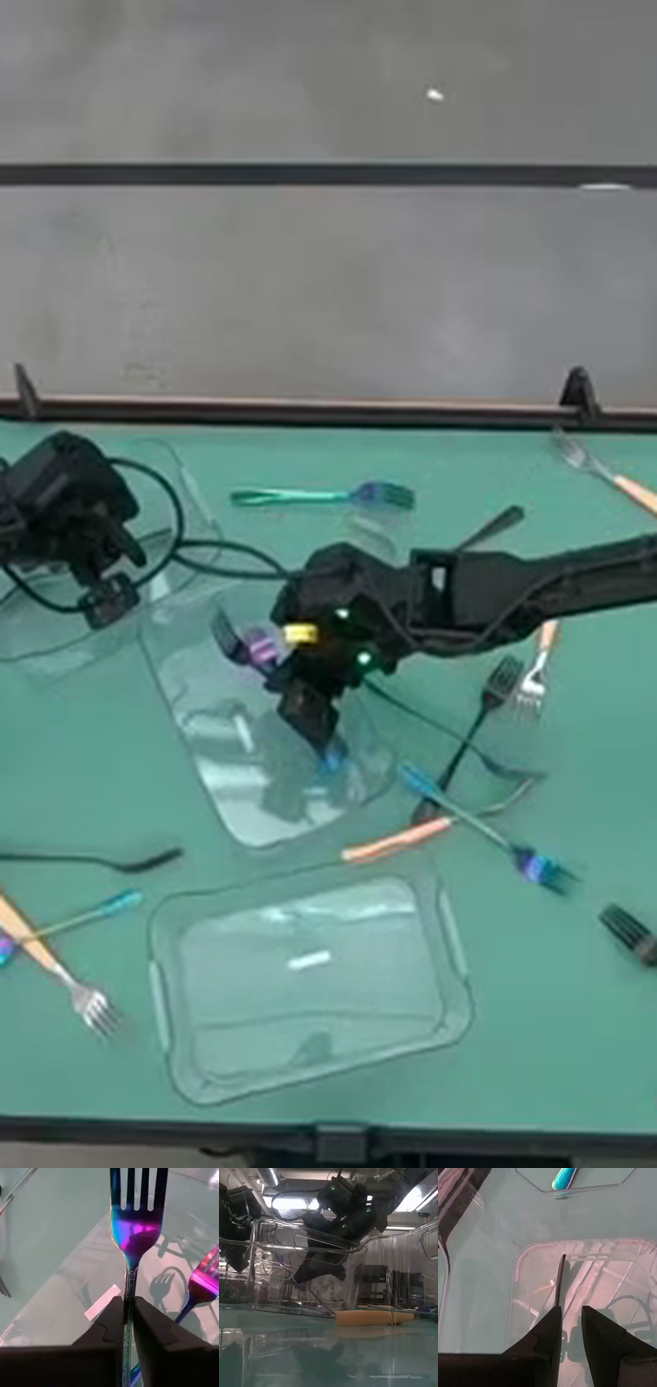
The distance separating the thin black utensil at x=560, y=1280 from the fingertips is 8.3 cm.
